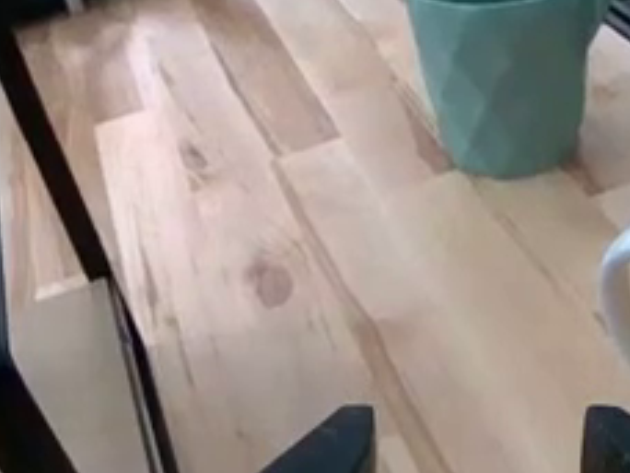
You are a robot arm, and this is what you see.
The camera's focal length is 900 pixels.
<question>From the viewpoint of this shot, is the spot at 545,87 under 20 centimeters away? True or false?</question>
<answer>False</answer>
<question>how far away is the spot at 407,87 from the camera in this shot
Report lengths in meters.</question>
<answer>Roughly 0.535 meters.</answer>
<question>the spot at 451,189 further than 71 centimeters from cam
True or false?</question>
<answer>False</answer>
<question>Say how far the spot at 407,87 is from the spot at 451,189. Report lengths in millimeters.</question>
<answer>109 millimeters</answer>
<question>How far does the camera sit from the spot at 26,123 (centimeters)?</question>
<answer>Approximately 33.6 centimeters.</answer>
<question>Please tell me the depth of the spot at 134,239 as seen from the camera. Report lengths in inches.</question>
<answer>Its depth is about 18.7 inches.</answer>
